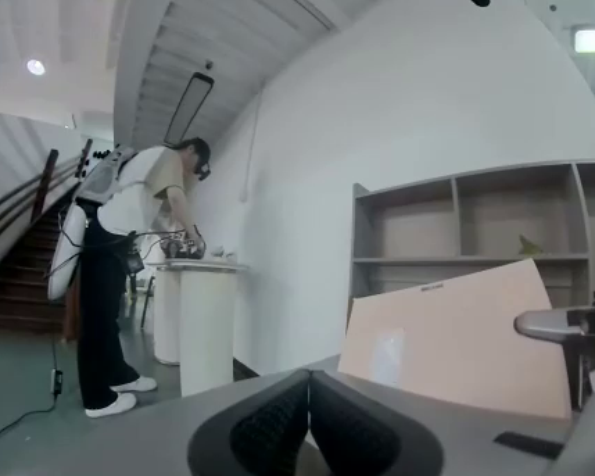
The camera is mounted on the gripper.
> how far apart the surface at [254, 77] and the surface at [309, 100]
Answer in cm. Say it as you would aloud.
ninety-eight centimetres
> What is the distance between the camera and the surface at [254, 77]? Answer in cm. Say it as you would aloud.
one hundred seventy-nine centimetres
> Depth-wise, which is further back, the surface at [309, 100] or the surface at [343, 99]?
the surface at [309, 100]
> How far is the surface at [253, 340] from me, looking through this camera? Answer in cm. Say it as you would aloud.
one hundred twenty centimetres
> Depth estimate for the surface at [418, 203], please. Answer in cm. Say it as you would aloud.
sixty-four centimetres
